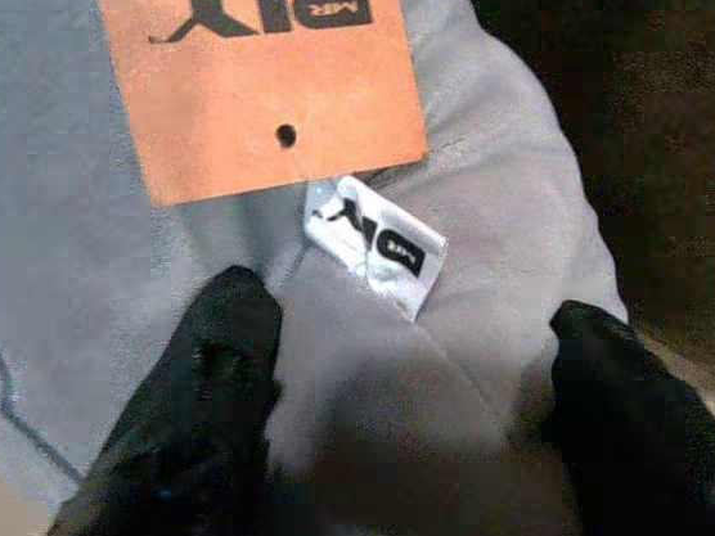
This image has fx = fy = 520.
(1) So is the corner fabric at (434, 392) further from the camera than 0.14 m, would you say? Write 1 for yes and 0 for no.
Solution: 0
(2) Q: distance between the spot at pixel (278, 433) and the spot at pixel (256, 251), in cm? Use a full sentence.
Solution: A string stretched from the spot at pixel (278, 433) to the spot at pixel (256, 251) would measure 3.4 cm.
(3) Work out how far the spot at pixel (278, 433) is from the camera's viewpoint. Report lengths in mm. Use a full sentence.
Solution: In camera coordinates, the spot at pixel (278, 433) has a depth of 80 mm.
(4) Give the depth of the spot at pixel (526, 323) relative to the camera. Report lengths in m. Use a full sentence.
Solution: The range from the camera to the spot at pixel (526, 323) is 0.094 m.
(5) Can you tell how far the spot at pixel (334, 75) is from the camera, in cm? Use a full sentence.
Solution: The spot at pixel (334, 75) is at a depth of 8.4 cm.
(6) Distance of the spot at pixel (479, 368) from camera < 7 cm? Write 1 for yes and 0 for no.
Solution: 0
